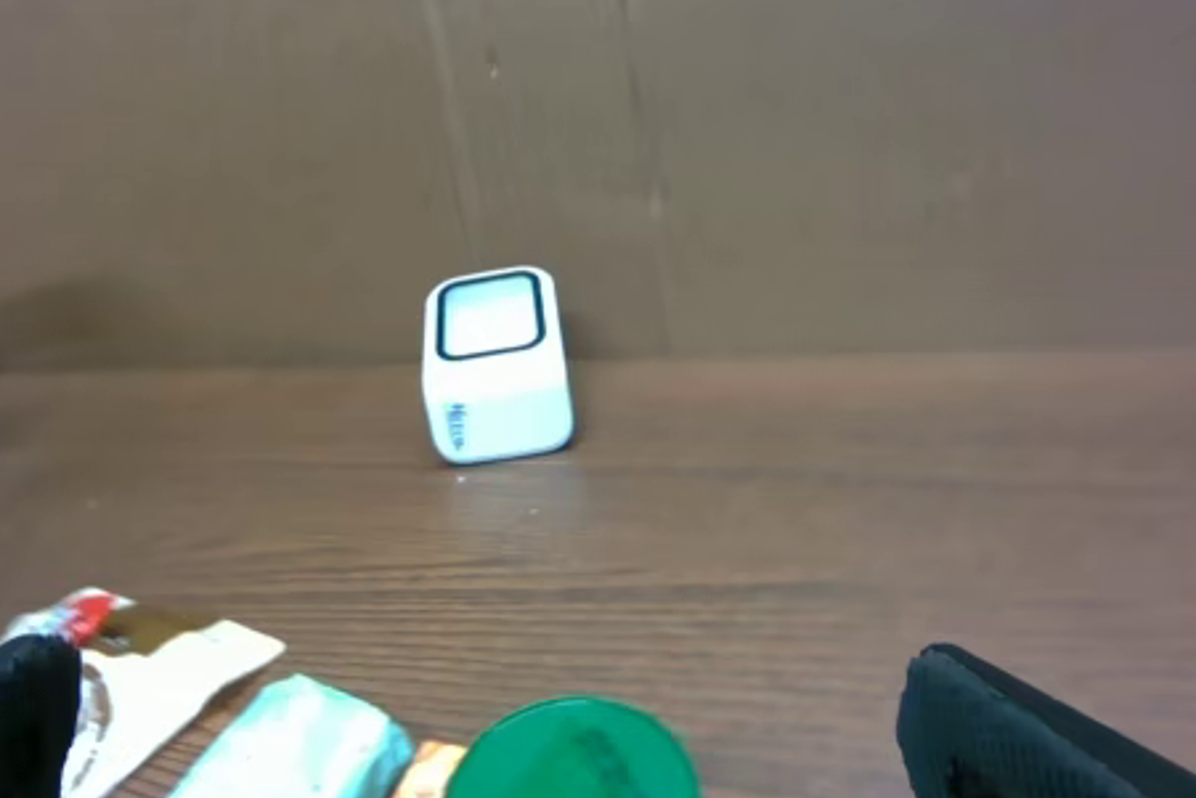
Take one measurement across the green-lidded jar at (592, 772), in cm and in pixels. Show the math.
Physical size ≈ 6.1 cm
Edges: (457, 772), (693, 772)
Size in the image = 693 − 457 = 236 px
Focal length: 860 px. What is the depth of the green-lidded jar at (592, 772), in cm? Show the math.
Distance = focal length × physical size ÷ size in the image = 860 × 6.1 ÷ 236 = 22.2 cm
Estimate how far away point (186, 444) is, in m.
0.67
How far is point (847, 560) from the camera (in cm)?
39.9
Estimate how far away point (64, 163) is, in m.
0.81
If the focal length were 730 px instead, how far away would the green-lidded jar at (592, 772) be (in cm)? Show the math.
Distance = focal length × physical size ÷ size in the image = 730 × 6.1 ÷ 236 = 18.9 cm
